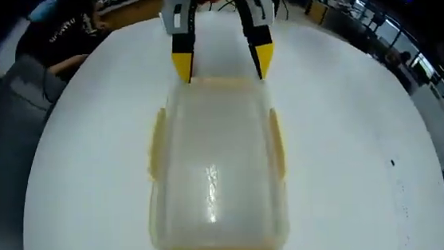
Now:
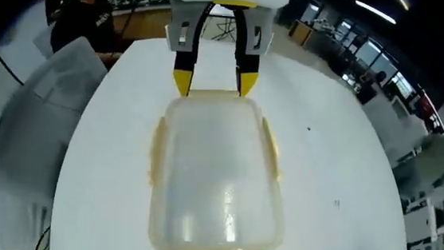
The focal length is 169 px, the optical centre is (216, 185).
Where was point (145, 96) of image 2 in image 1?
[95, 128]
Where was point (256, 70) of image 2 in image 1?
moved
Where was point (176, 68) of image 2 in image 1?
moved
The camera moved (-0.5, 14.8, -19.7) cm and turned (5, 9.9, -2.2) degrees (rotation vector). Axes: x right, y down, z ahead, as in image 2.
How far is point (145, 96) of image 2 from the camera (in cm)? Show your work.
Same point in image 1: (95, 128)
Lens distortion: too large to triangulate
Estimated depth ≈ 33.6 cm
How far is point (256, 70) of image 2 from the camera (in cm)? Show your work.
Same point in image 1: it moved, so can't triangulate
Estimated depth ≈ 15.1 cm
